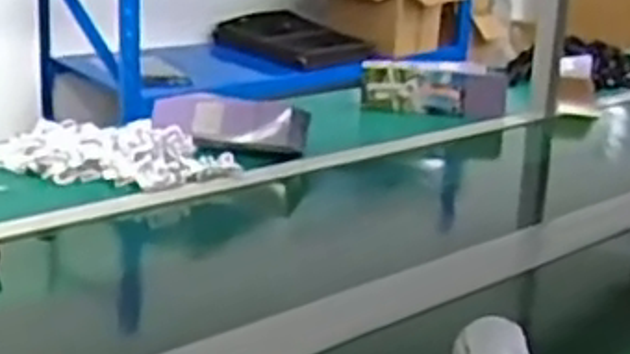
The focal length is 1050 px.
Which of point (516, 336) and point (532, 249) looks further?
point (532, 249)

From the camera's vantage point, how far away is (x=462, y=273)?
5.300ft

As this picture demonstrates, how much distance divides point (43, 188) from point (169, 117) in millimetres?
275

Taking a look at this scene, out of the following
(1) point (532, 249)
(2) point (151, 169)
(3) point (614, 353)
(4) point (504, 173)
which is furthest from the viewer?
(4) point (504, 173)

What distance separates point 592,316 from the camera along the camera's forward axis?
1.209 m

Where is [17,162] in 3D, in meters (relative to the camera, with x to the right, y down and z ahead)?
(-0.403, -0.020, 1.434)

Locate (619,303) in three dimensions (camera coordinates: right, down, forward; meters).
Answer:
(0.339, 0.140, 1.165)

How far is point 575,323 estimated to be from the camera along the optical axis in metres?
1.244

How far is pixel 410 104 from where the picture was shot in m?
1.953

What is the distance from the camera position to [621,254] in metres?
1.167

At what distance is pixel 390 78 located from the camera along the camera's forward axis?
195.7cm

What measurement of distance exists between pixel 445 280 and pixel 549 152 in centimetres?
54.5

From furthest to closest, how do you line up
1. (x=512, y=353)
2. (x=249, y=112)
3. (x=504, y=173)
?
(x=504, y=173), (x=249, y=112), (x=512, y=353)

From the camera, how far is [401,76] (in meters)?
1.946

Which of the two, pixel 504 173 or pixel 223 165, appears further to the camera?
pixel 504 173

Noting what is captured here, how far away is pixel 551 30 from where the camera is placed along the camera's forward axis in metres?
1.956

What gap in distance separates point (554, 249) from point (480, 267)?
24.4cm

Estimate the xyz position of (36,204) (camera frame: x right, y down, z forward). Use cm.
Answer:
(-36.0, 3.6, 136.5)

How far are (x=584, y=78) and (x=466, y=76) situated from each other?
0.319 metres

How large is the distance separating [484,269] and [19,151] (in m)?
0.701

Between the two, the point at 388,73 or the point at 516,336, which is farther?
the point at 388,73

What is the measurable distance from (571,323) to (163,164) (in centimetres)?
57.1

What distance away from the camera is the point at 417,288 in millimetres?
1663
